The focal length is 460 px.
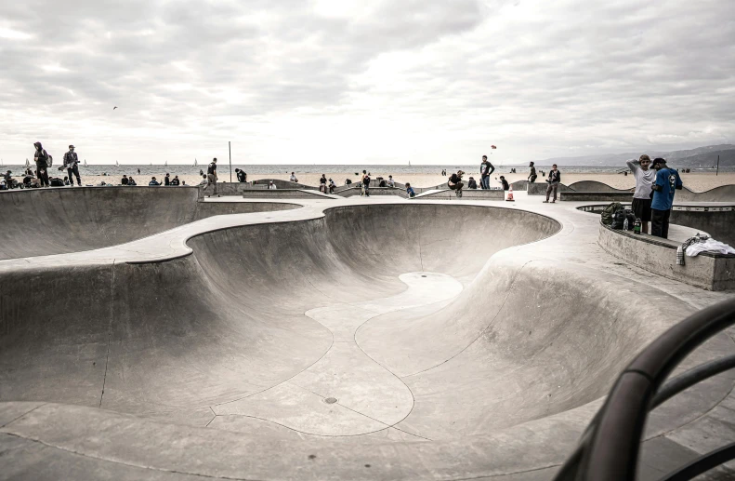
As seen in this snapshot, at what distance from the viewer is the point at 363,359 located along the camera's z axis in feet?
26.7

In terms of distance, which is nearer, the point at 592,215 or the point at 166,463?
the point at 166,463

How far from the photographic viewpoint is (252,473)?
2723 mm

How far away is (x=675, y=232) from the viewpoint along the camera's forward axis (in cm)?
991

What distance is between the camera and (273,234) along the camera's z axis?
1241 centimetres

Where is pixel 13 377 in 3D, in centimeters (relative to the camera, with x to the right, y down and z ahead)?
(-438, 169, 564)

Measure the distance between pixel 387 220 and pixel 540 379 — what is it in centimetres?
1188

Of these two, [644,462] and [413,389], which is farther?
[413,389]

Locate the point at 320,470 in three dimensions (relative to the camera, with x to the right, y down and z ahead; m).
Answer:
(-0.29, 1.39, 2.76)

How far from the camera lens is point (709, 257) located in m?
6.25

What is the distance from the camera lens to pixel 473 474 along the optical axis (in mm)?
2672

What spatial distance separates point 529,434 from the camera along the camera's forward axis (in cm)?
315

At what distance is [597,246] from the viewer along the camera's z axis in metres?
9.81

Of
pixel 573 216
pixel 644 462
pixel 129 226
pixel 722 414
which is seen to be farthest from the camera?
pixel 129 226

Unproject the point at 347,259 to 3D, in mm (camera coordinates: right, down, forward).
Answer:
(-666, 605, 14867)

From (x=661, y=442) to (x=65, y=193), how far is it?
2084 centimetres

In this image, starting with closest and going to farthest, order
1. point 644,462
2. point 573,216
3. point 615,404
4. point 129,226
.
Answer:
point 615,404
point 644,462
point 573,216
point 129,226

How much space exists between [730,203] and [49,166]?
31964mm

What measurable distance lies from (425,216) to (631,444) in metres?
16.7

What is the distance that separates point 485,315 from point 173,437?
6073 mm

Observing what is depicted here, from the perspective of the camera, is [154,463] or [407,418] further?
[407,418]

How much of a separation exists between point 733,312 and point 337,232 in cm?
1492

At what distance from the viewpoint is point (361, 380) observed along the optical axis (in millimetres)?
7293
